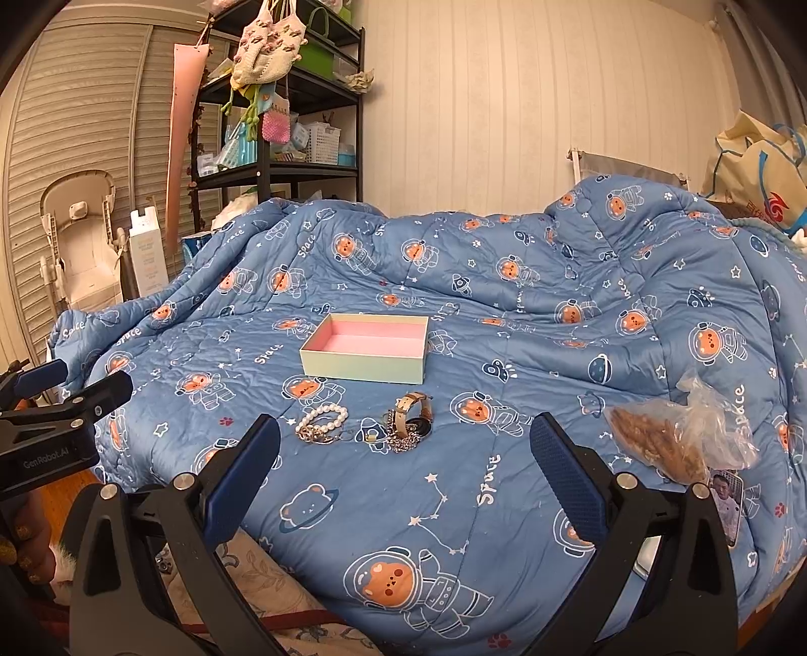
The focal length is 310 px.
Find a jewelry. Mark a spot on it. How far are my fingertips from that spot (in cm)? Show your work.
Where the fingertips would meet: at (405, 411), depth: about 12.9 cm
Jewelry: at (404, 431), depth: about 36.3 cm
Forward = object depth - fingertip depth = 36.3 - 12.9 = 23.4 cm
Right of the fingertips: about 0.1 cm
Down from the fingertips: about 9.2 cm
Distance = sqrt(forward^2 + right^2 + down^2) = sqrt(23.4^2 + 0.1^2 + 9.2^2) = 25.1 cm
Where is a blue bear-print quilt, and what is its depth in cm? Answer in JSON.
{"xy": [581, 308], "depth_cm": 60.6}
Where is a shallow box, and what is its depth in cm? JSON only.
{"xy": [393, 335], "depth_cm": 60.9}
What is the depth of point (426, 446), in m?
0.35
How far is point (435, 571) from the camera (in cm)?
20.5
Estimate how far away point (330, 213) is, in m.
0.81
